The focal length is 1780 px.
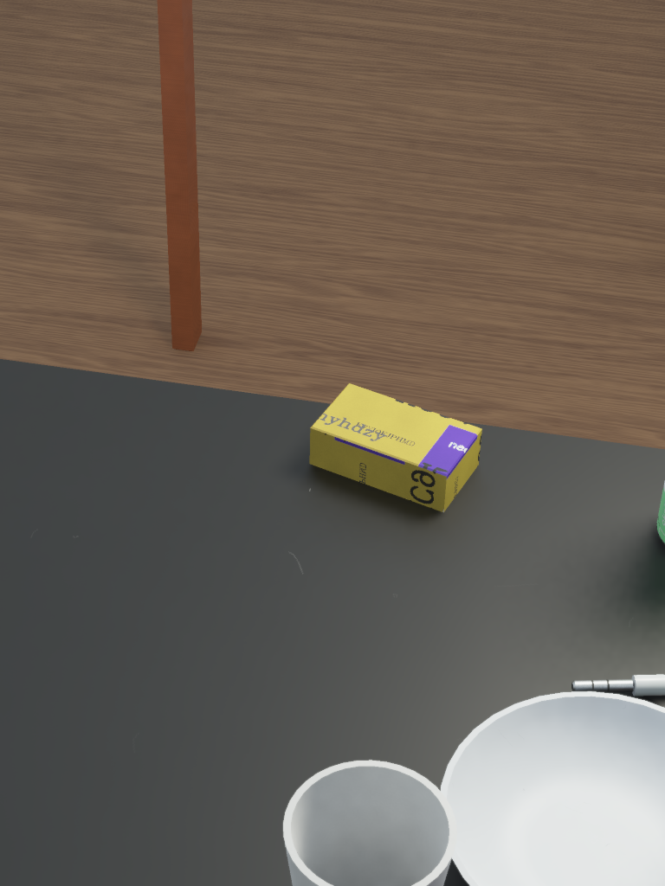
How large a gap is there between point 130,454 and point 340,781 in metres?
0.327

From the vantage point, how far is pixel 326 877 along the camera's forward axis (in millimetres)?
743

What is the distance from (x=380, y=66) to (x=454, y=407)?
1.018 m

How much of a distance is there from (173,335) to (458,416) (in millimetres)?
435

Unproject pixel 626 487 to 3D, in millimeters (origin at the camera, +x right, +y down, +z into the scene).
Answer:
(163, 25, 983)

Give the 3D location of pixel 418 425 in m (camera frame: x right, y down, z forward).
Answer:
(0.047, -0.010, 0.977)

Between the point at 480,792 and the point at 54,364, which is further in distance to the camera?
the point at 54,364

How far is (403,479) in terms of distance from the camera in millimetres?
963

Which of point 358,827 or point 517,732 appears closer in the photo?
point 358,827

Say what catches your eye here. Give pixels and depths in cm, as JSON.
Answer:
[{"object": "plug", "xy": [624, 685], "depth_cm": 85.9}]

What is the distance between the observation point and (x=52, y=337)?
2.630m

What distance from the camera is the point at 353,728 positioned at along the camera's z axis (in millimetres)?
844

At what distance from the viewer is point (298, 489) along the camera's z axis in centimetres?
97.6

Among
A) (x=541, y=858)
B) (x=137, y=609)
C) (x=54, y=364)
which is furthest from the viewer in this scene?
(x=54, y=364)

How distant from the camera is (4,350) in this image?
2602 millimetres

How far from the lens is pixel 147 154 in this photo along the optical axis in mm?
3039

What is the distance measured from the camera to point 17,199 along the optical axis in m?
2.920

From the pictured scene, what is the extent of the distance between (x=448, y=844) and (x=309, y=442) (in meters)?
0.360
